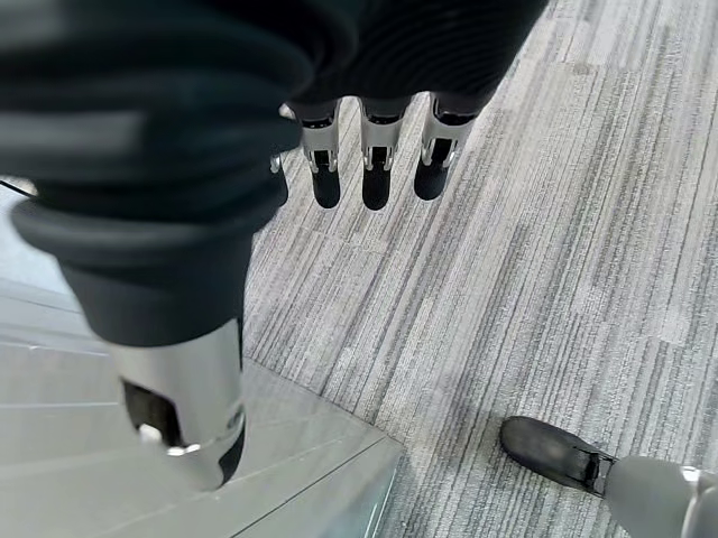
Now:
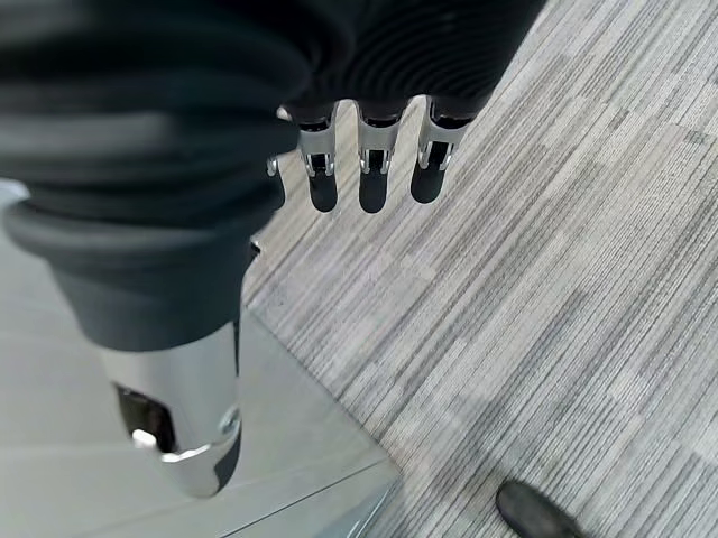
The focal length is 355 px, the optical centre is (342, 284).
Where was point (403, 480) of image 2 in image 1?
[407, 453]
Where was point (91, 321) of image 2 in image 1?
on the gripper
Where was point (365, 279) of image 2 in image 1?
[319, 267]
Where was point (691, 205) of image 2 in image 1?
[594, 127]
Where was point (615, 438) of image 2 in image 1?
[590, 350]
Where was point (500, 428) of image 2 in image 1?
[486, 372]
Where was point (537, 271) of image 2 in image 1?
[479, 218]
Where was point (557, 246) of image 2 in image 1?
[490, 191]
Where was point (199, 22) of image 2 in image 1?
on the gripper
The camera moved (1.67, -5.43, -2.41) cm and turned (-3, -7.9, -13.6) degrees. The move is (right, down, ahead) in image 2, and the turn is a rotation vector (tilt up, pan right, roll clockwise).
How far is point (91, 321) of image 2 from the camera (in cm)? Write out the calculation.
Match in image 1: it moves with the camera, so can't triangulate
Depth by eye ≈ 6.5 cm
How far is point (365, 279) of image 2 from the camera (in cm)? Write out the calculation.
Match in image 1: (319, 267)
Lens distortion: small
Without the rotation = (319, 267) rotated by (3, 7.9, 13.6) degrees = (374, 249)
Parallax in y = 249 - 279 = -30 px
Pixels from centre = 249 - 284 = -35 px
Depth = (focal length · move down - pixels from centre · move ahead) / parallax = (355 · (-5.43) - (-35) · (-2.41)) / (-30) = (-1927.65 - 84.35) / (-30) = -2012 / (-30) = 67.1 cm
